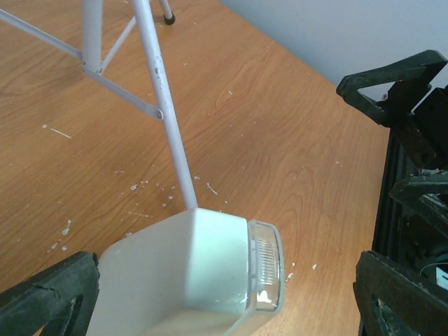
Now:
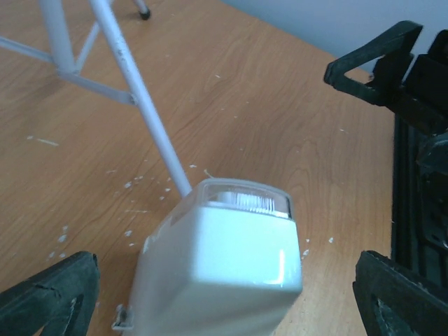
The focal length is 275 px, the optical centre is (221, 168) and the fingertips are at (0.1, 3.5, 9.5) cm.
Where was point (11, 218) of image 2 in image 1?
[18, 205]
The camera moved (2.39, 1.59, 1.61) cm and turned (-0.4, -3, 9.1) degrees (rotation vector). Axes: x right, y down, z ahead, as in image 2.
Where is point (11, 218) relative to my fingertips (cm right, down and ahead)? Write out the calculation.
Match in image 1: (18, 205)
Lens distortion: small
With the camera's turn undone = (18, 205) rotated by (0.4, 3, -9.1) degrees = (47, 231)
Shift in x = 47 - 11 = 36 px
Pixels from centre = 47 - 221 = -174 px
Depth = (focal length × move right - pixels from centre × move ahead) / shift = (275 × 2.39 - (-174) × 1.61) / 36 = (657.25 - (-280.14)) / 36 = 937.39 / 36 = 26.0 cm
Right of the camera ≈ -20.2 cm
Down from the camera ≈ 4.8 cm
Offset = (right, down, depth) - fingertips = (-20.2, 4.8, 26.0) - (0.1, 3.5, 9.5) = (-20.3, 1.3, 16.5) cm
Would the fingertips close on that exact spot? no
